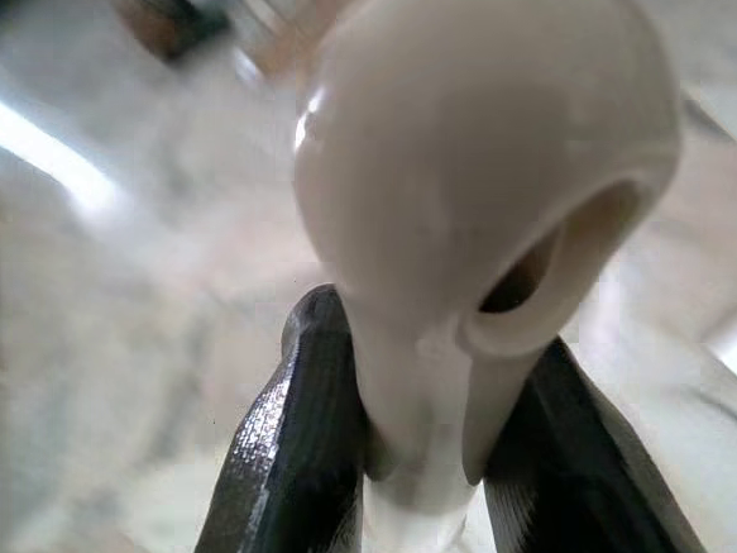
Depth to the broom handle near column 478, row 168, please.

0.061 meters

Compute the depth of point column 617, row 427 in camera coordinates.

0.061 meters

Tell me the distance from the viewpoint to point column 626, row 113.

0.067 meters

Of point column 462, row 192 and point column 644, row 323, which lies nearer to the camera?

point column 462, row 192

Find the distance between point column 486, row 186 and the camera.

0.062 meters

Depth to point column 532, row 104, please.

0.060 meters

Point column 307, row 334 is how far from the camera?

0.068 meters

